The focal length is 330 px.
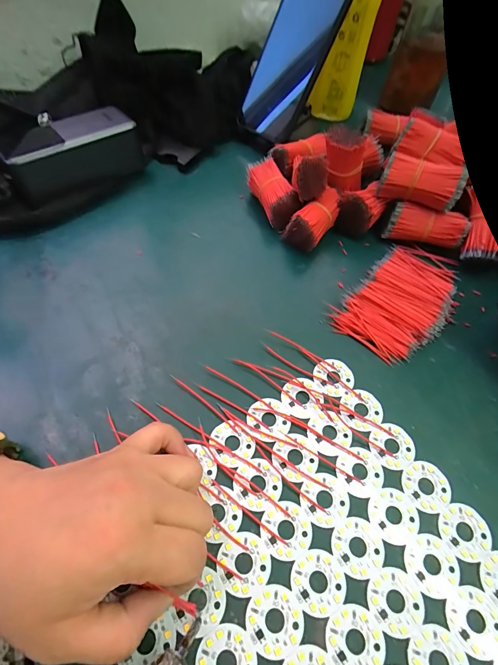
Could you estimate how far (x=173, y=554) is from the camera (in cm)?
15.4

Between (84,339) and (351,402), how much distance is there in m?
0.214

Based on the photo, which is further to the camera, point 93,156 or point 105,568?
point 93,156

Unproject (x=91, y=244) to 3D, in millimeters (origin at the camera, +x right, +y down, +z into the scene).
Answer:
(-151, -84, 318)

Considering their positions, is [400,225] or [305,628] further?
[400,225]

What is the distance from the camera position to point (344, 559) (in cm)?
19.5

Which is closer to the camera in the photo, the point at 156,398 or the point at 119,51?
the point at 156,398

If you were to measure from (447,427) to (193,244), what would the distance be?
26.6 centimetres

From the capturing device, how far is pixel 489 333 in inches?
11.34

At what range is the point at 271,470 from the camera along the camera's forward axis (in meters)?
0.219

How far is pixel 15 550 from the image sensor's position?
5.53 inches

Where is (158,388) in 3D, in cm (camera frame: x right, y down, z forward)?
(-6.8, 4.2, 24.9)

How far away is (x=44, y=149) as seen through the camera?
12.11 inches

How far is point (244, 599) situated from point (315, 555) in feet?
0.154

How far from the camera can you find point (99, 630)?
0.143 m

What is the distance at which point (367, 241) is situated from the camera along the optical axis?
0.340 m

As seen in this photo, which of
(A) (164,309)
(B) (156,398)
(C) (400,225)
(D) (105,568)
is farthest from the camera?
(C) (400,225)

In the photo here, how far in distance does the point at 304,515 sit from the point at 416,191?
289mm

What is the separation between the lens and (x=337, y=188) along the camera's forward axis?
13.17 inches

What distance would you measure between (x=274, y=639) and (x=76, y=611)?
0.105 meters

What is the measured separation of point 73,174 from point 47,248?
8.1 centimetres

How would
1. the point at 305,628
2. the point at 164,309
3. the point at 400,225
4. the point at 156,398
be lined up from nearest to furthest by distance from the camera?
the point at 305,628 < the point at 156,398 < the point at 164,309 < the point at 400,225

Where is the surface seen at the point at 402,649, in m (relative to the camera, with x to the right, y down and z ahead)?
(0.081, 0.169, 0.175)
